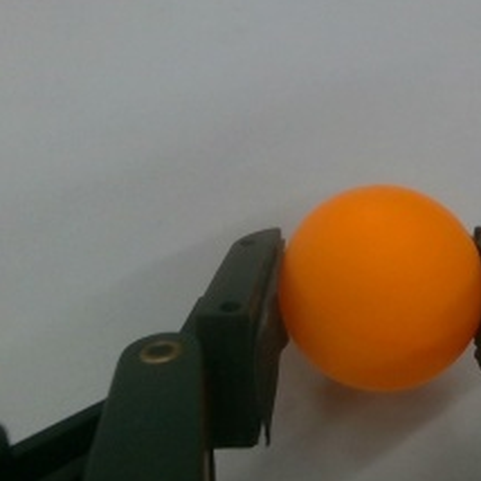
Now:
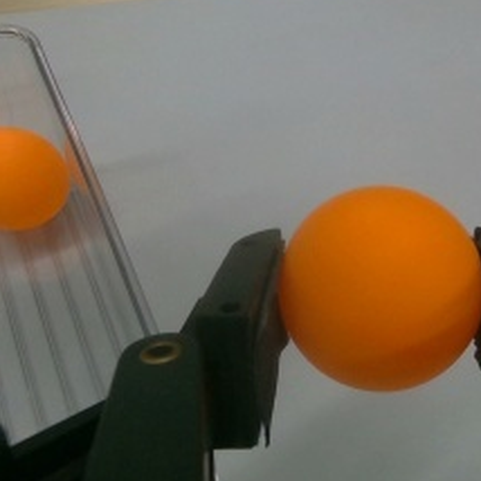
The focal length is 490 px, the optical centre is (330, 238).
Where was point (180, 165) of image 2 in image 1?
out of view
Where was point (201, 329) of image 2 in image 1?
on the gripper
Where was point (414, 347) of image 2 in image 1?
moved
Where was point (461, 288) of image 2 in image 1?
on the gripper
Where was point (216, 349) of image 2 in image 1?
on the gripper
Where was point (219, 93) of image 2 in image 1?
[86, 92]
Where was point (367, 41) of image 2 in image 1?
out of view
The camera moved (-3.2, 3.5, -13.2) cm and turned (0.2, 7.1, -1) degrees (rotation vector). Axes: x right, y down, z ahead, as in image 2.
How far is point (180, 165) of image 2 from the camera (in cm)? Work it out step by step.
In image 1: out of view, so can't triangulate
Depth by eye ≈ 24.2 cm
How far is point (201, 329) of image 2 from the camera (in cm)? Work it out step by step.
In image 1: it moves with the camera, so can't triangulate
Depth by eye ≈ 7.2 cm
